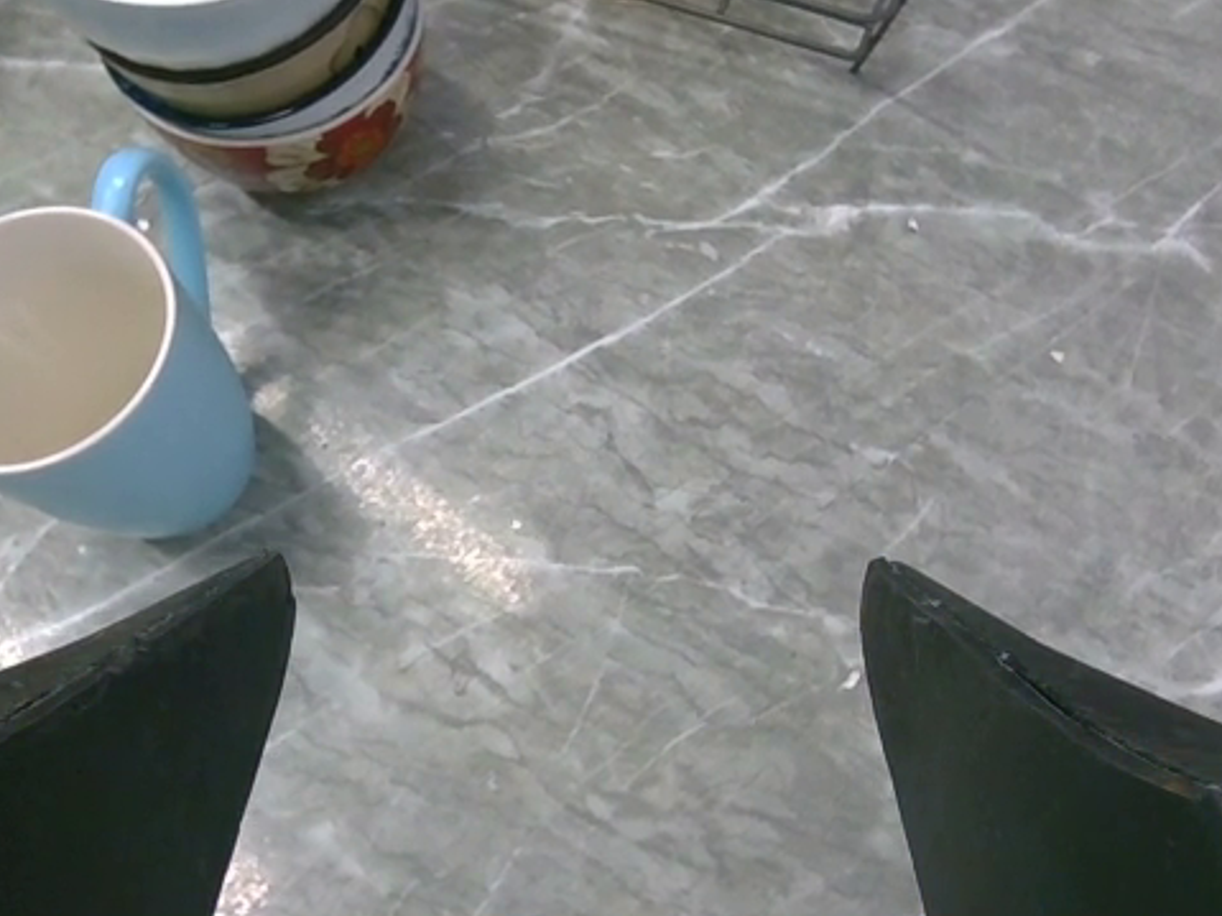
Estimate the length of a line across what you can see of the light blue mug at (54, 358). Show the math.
Actual size ≈ 9.7 cm
Edge pixels: (14, 212), (101, 529)
Apparent size = √((101 - 14)² + (529 - 212)²) = 329 px
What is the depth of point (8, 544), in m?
0.362
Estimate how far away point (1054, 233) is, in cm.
40.6
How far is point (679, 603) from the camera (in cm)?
35.4
